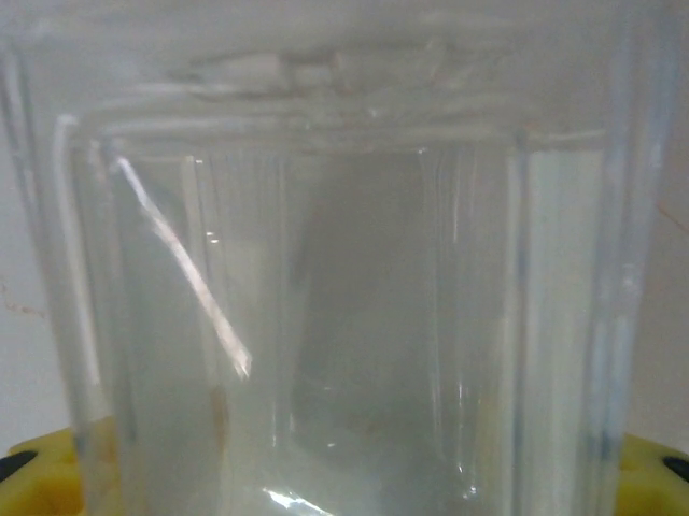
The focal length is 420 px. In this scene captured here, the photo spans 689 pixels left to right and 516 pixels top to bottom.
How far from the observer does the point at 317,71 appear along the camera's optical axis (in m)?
0.10

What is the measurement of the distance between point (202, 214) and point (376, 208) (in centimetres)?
4.4

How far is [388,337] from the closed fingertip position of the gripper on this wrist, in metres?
0.02

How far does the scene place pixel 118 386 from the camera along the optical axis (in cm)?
11.0

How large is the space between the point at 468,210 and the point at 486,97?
0.087ft

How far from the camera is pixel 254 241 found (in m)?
0.10

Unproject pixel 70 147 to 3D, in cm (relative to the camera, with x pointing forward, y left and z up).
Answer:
(10.5, 6.8, 2.8)

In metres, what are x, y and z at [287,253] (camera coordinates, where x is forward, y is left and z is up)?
(0.105, 0.013, 0.001)

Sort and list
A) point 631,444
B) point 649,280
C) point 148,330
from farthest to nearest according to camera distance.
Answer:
point 148,330, point 649,280, point 631,444

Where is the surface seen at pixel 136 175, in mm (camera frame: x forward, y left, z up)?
(108, 53, 21)

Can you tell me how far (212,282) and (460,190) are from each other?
0.216 feet

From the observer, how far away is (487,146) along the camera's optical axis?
4.01 inches

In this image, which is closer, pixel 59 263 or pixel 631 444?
pixel 631 444

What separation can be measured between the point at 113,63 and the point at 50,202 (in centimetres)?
3.8

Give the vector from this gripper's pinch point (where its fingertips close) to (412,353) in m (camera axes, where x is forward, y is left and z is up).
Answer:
(0.013, -0.016, 0.010)

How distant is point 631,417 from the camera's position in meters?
0.09

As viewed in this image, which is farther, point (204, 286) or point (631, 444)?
point (204, 286)

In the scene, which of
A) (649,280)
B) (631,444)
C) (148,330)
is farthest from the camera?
(148,330)

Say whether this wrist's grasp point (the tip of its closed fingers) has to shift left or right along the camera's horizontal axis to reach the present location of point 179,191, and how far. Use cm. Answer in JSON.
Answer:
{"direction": "left", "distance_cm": 4.3}

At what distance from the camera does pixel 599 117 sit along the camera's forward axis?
3.70 inches

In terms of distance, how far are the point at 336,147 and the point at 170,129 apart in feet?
0.14

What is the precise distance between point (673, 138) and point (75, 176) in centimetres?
13.7

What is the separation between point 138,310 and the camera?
0.360ft

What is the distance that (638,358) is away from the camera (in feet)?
0.30

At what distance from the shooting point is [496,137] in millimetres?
101
